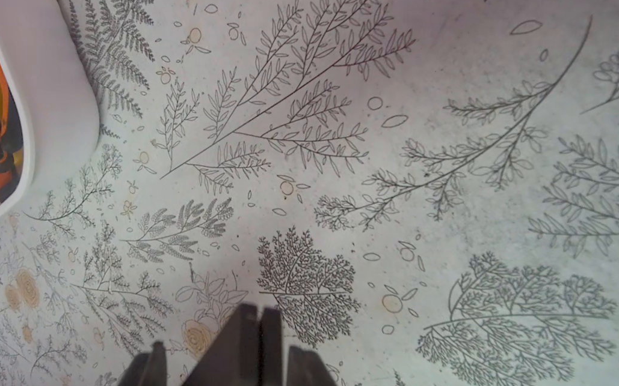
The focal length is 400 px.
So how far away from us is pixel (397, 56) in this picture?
18.5 centimetres

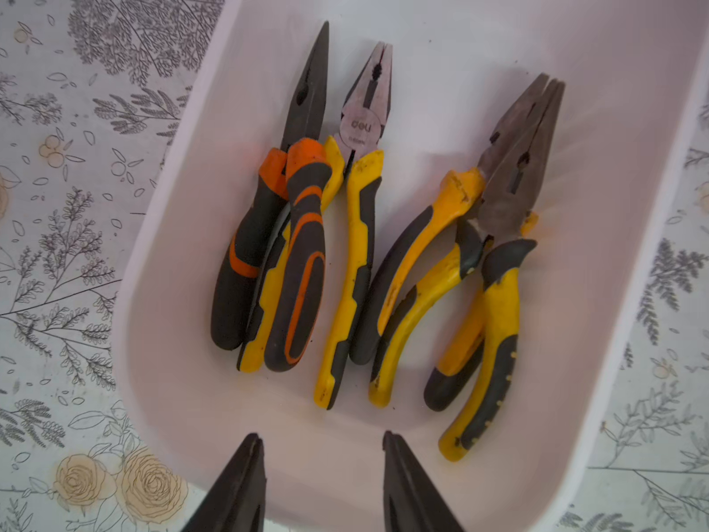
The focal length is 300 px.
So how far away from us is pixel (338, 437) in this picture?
14.6 centimetres

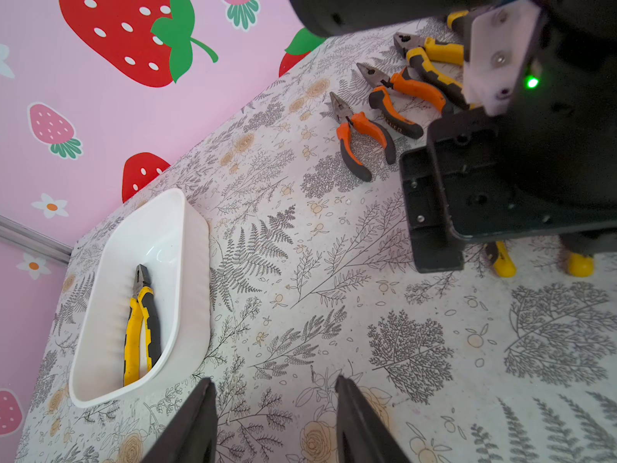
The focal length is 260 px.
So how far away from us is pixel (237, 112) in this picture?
53.5 centimetres

